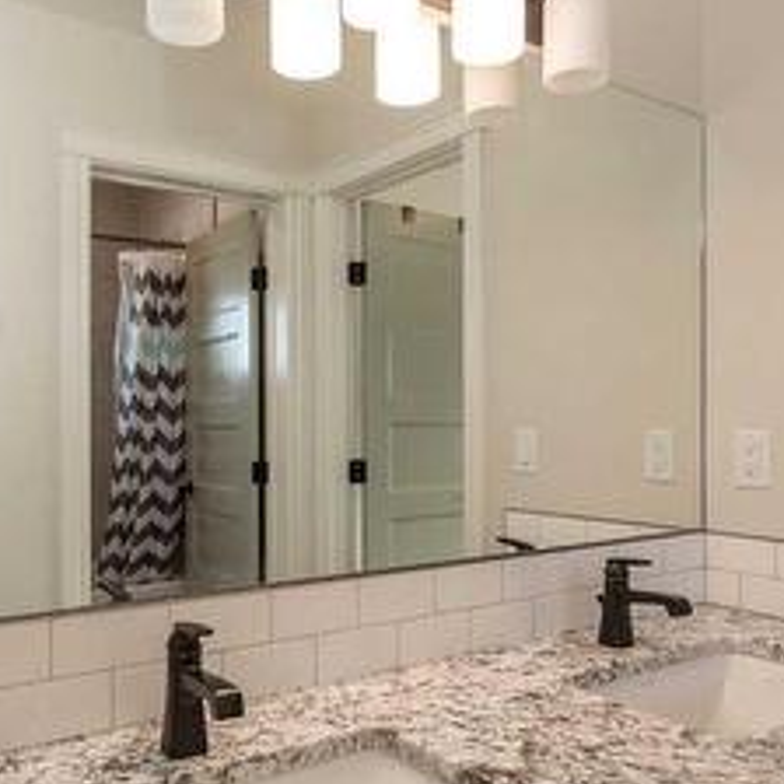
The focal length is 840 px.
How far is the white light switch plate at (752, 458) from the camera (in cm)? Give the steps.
Edge pixels: (752, 428), (752, 488)
Real size ~ 10.9 cm
Size in the image = 488 - 428 = 60 px
Depth = focal length * real size / size in the image = 840 * 10.9 / 60 = 152.6 cm
